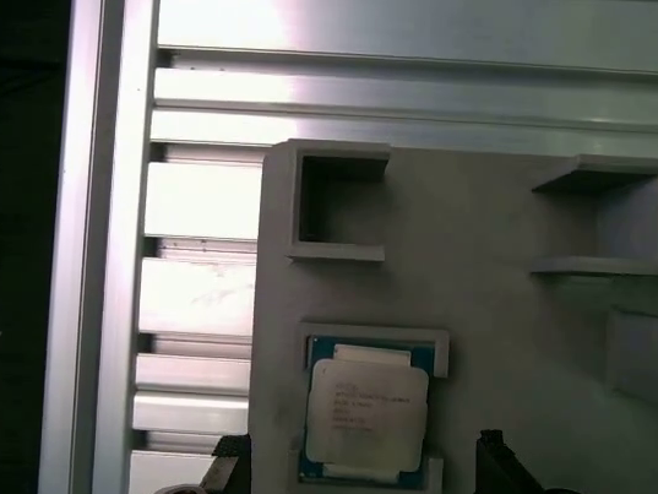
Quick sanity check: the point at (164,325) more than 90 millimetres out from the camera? Yes
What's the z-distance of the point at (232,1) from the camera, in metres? Roughly 0.206 metres
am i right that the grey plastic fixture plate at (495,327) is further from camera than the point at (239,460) Yes
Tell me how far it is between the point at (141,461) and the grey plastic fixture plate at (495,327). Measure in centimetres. Roughly 15.4 centimetres
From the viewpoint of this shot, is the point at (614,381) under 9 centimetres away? No
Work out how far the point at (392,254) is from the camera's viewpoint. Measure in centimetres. Roughly 19.3 centimetres
